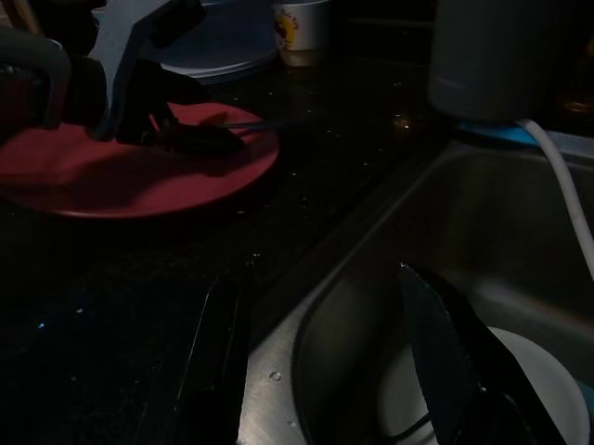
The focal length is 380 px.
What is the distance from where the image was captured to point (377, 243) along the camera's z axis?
0.312m

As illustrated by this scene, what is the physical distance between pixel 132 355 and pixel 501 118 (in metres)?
0.377

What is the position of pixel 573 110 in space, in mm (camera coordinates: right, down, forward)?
(279, -101, 376)

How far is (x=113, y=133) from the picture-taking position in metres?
0.276

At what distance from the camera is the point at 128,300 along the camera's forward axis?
0.706 feet

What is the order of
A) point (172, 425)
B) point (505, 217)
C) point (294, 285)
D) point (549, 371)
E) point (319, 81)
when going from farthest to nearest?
point (319, 81) > point (505, 217) > point (549, 371) > point (294, 285) > point (172, 425)

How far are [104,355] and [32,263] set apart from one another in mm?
106

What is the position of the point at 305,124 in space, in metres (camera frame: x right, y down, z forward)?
(0.010, -0.092, 0.394)

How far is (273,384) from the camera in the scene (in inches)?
8.04

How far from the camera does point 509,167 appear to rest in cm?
37.9

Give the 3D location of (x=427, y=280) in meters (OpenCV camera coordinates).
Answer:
(0.033, 0.017, 0.094)

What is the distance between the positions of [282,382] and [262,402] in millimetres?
15

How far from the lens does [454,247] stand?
0.416m

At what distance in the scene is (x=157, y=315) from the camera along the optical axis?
20.6cm

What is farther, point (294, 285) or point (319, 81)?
point (319, 81)

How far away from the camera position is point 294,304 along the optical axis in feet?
0.802

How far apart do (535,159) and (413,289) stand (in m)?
0.345

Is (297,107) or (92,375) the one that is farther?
(297,107)

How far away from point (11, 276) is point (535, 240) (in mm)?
466

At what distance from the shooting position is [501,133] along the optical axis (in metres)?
0.382

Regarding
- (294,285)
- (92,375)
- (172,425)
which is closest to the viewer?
(172,425)

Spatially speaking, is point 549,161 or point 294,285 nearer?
point 294,285

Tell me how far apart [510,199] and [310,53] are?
33.2 centimetres
